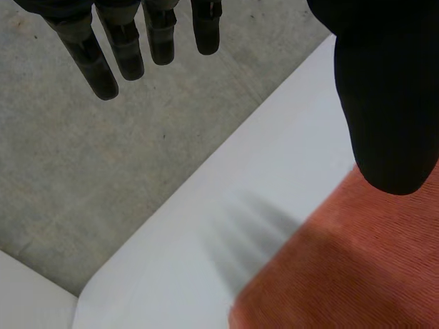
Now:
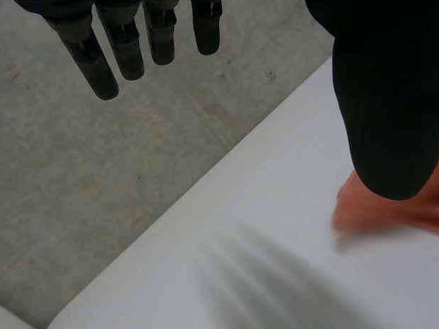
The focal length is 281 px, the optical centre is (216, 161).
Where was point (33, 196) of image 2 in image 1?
[54, 159]
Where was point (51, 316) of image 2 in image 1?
[84, 280]
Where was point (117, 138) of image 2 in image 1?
[138, 92]
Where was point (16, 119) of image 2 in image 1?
[26, 74]
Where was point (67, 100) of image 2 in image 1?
hidden
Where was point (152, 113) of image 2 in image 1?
[175, 63]
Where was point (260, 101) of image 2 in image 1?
[294, 46]
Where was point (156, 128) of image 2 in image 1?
[180, 80]
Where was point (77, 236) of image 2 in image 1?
[103, 200]
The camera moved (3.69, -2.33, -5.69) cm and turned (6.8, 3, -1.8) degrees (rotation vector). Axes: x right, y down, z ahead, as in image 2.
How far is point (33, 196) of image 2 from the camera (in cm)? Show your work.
In image 1: (54, 159)
Lens distortion: small
Without the rotation = (54, 159) rotated by (-6.8, -3, 1.8) degrees = (32, 187)
Parallax in y = 187 - 196 = -9 px, too small to triangulate
Depth by eye: about 55.4 cm
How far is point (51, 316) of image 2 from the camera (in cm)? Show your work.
In image 1: (84, 280)
Lens distortion: small
Without the rotation = (84, 280) rotated by (-6.8, -3, 1.8) degrees = (52, 321)
Parallax in y = 321 - 316 = 5 px, too small to triangulate
Depth by eye: about 58.4 cm
